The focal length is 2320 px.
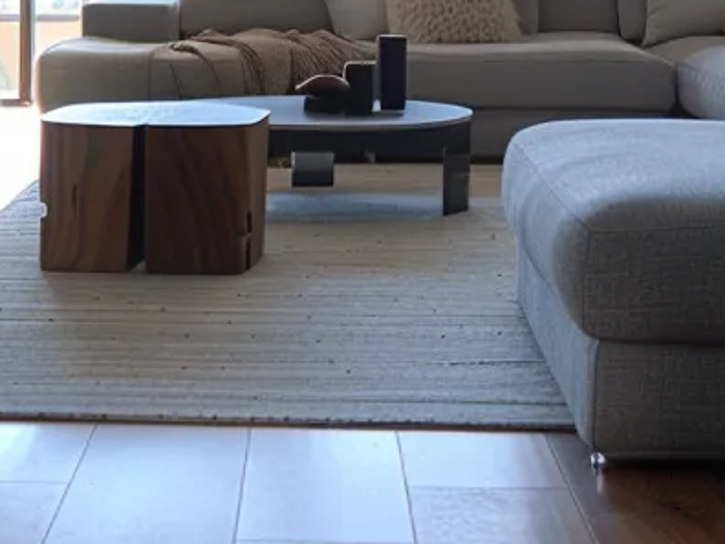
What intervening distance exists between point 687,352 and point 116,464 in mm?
703

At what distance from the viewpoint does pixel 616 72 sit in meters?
6.39

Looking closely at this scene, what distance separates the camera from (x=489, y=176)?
614 cm

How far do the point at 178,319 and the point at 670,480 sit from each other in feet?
4.21

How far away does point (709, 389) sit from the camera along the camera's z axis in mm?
2721

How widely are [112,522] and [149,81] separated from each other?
12.2 ft

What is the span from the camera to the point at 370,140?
511 cm

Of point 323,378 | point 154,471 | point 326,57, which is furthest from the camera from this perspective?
point 326,57

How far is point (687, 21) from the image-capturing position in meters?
6.90

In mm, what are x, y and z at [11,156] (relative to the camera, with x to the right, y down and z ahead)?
(-1028, -338, 6757)

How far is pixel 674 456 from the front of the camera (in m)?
2.78

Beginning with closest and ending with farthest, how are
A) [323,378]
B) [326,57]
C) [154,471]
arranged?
1. [154,471]
2. [323,378]
3. [326,57]

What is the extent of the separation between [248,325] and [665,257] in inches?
49.3

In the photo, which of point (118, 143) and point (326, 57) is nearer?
point (118, 143)

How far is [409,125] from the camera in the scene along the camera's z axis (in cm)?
506

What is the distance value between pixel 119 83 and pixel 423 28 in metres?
1.00

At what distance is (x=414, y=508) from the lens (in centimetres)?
264

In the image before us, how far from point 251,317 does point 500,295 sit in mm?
487

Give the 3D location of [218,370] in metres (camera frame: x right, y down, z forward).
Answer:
(-0.21, 0.14, 3.41)

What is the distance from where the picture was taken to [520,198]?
3413mm

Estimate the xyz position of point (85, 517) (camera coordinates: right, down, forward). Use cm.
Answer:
(-31, 27, 257)

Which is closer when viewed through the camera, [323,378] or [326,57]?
[323,378]
